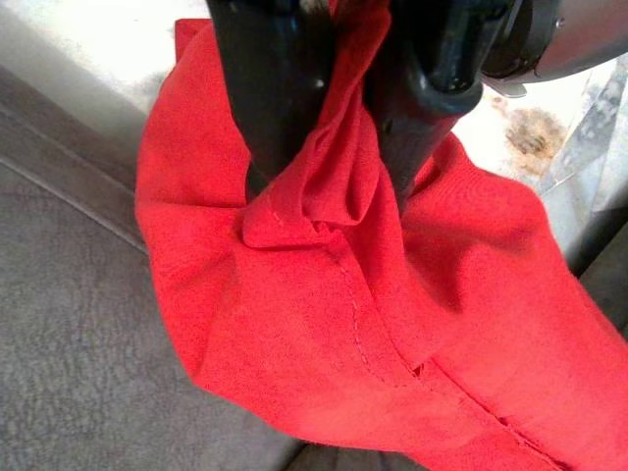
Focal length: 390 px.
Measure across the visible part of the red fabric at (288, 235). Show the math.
True size: about 12.4 cm
Edges: (144, 235), (549, 235)
Size in pixels = 549 - 144 = 405 px
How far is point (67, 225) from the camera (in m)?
0.17
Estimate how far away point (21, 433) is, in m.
0.15
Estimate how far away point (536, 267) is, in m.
0.11
